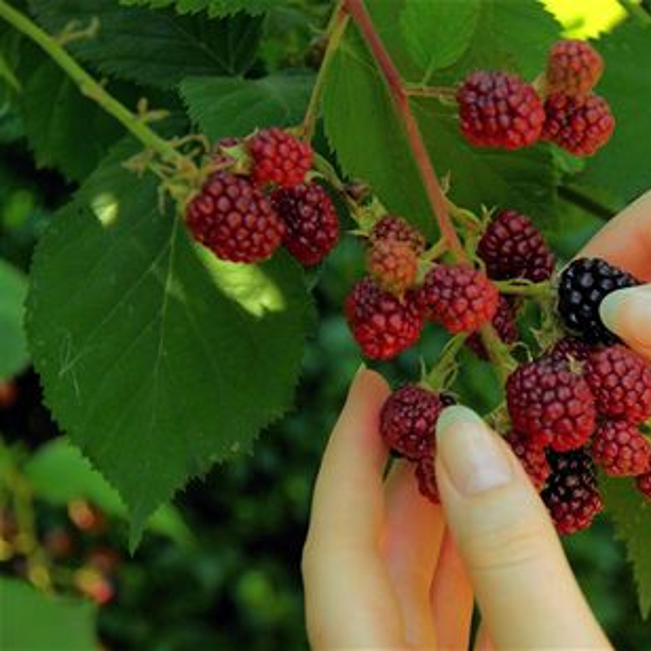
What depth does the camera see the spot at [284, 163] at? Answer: 41.3 cm
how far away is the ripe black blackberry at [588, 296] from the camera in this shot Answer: 42.1 cm
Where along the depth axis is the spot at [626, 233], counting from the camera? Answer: 51.8 cm
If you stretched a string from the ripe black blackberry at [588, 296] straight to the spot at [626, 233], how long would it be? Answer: 10.0 cm
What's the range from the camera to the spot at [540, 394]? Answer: 39.6 cm
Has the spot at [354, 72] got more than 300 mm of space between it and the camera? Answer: yes
